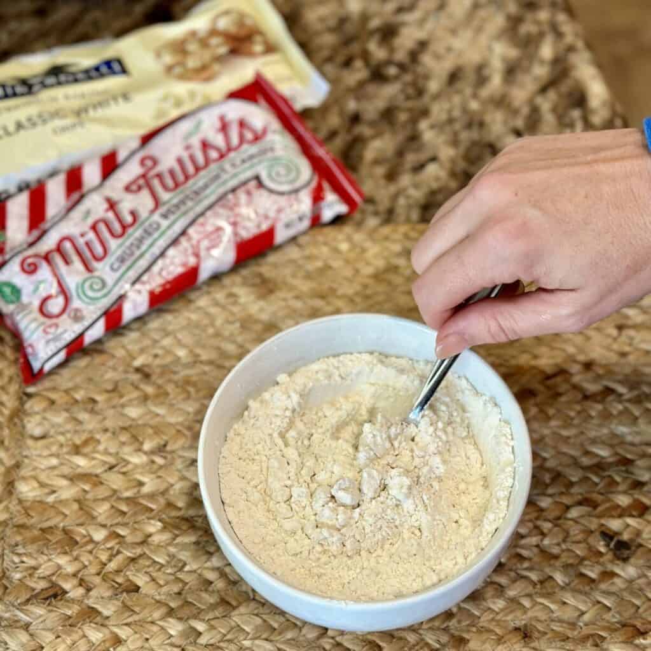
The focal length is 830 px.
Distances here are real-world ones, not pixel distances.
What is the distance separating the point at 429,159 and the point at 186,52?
0.98 feet

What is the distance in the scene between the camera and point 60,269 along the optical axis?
74cm

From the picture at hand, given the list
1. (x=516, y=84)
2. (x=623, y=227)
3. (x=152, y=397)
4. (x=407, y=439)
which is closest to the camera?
(x=623, y=227)

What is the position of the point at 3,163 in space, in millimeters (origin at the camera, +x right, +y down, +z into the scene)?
(-312, -157, 804)

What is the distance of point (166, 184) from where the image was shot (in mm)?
804

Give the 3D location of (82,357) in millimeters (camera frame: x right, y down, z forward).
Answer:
(-214, 28, 732)

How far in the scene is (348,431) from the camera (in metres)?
0.61

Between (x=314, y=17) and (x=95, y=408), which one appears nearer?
(x=95, y=408)

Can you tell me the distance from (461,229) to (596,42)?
4.23 ft

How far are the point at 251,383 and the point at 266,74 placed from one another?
44cm

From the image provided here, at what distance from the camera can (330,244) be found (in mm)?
818

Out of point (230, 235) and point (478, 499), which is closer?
point (478, 499)

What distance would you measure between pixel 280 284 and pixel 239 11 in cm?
38

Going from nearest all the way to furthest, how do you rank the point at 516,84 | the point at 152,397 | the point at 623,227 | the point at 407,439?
the point at 623,227 < the point at 407,439 < the point at 152,397 < the point at 516,84

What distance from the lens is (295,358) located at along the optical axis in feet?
2.12

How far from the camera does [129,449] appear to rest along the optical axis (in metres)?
0.66

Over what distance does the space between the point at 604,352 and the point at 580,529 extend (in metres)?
0.18

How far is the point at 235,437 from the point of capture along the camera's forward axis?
0.60m

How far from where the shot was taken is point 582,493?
2.08 feet

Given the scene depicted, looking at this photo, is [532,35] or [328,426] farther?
[532,35]

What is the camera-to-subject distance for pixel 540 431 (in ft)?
2.19

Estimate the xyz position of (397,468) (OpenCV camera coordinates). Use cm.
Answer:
(5, 10, 57)

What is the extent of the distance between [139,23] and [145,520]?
66 centimetres
